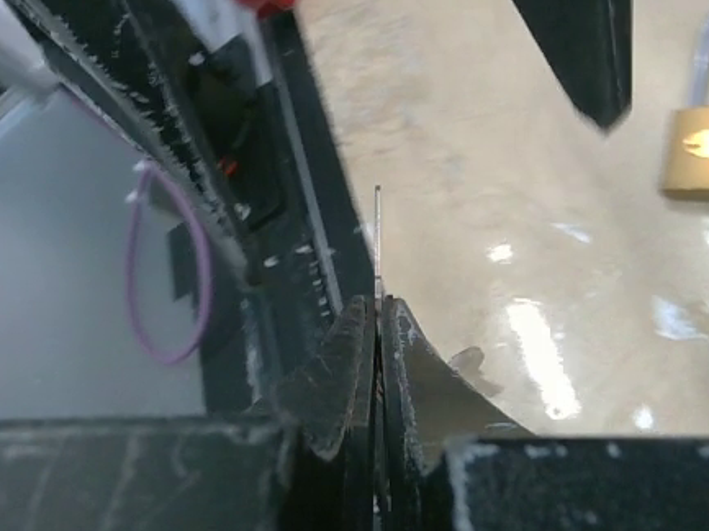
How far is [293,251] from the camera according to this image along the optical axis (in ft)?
1.481

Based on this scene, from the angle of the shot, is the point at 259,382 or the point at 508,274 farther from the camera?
the point at 259,382

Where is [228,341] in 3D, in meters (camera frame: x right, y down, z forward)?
(-0.087, 0.052, 0.455)

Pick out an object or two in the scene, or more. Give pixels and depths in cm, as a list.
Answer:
- thin silver key [377, 240]: 41.2 cm

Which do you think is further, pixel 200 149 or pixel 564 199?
pixel 564 199

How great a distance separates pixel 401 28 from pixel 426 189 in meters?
0.140

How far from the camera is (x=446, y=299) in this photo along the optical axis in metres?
0.374

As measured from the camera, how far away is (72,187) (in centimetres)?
65.7

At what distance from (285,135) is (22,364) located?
33.1 centimetres

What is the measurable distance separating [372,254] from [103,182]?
33.6 centimetres

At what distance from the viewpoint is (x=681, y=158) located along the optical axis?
30.3cm

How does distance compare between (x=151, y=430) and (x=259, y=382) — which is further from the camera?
(x=259, y=382)

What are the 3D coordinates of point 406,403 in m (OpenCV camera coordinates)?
(0.007, 0.018, 0.085)

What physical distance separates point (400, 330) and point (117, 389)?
0.446 meters

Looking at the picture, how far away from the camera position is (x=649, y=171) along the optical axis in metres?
0.326

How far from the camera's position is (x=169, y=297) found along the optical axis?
50.9 centimetres

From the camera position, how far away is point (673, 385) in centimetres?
28.9

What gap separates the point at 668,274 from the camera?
30.5 centimetres
